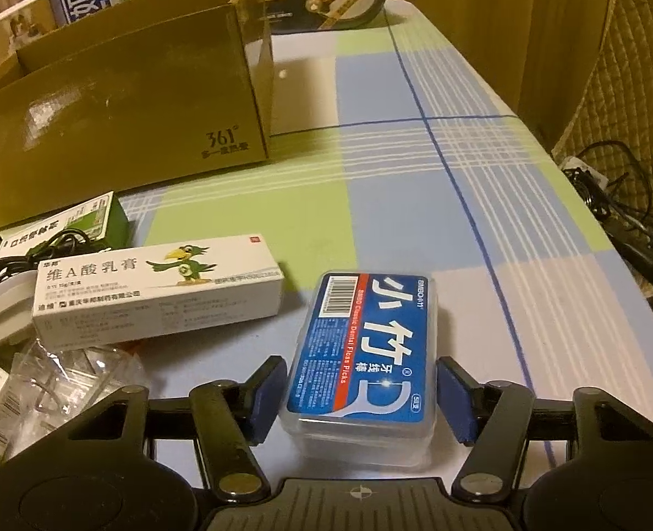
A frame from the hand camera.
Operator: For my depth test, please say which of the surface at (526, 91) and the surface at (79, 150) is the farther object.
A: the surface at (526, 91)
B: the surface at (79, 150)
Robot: A
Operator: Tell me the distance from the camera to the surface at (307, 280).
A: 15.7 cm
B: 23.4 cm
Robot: B
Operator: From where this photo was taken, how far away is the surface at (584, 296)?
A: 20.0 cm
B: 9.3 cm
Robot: A
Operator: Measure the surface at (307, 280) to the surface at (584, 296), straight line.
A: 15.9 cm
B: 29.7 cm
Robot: A
